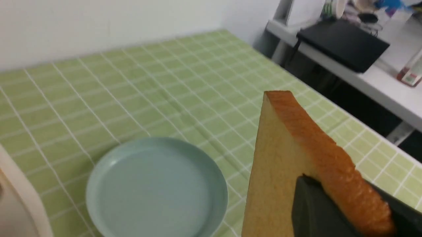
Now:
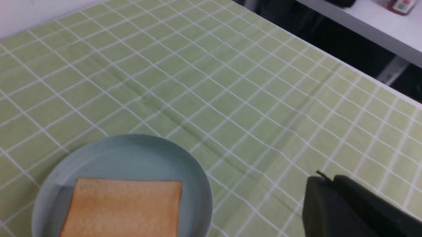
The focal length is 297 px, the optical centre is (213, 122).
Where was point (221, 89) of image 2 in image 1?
[244, 118]
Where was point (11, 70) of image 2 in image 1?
[84, 78]
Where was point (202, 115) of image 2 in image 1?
[227, 136]
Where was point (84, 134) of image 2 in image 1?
[133, 133]
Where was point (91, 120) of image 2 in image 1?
[139, 124]
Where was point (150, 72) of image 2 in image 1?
[189, 97]
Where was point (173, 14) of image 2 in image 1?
[213, 58]
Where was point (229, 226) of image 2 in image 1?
[238, 223]
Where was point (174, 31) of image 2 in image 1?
[212, 70]
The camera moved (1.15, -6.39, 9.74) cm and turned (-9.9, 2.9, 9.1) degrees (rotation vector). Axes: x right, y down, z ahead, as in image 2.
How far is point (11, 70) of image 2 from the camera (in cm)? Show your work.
Same point in image 1: (84, 78)
Lens distortion: small
With the camera's turn undone = (84, 78) rotated by (9.9, -2.9, -9.1) degrees = (51, 46)
Parallax in x = 51 - 11 = 40 px
Pixels from centre = 51 - 213 = -162 px
Depth = (focal length * move right - pixels from centre * move ahead) / parallax = (297 * 1.15 - (-162) * 9.74) / 40 = (341.55 - (-1577.88)) / 40 = 1919.43 / 40 = 48.0 cm
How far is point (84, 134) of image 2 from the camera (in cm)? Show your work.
Same point in image 1: (133, 133)
Lens distortion: small
With the camera's turn undone = (133, 133) rotated by (9.9, -2.9, -9.1) degrees = (115, 95)
Parallax in y = 95 - 134 = -39 px
Pixels from centre = 95 - 122 = -27 px
Depth = (focal length * move down - pixels from centre * move ahead) / parallax = (297 * (-6.39) - (-27) * 9.74) / (-39) = (-1897.83 - (-262.98)) / (-39) = -1634.85 / (-39) = 41.9 cm
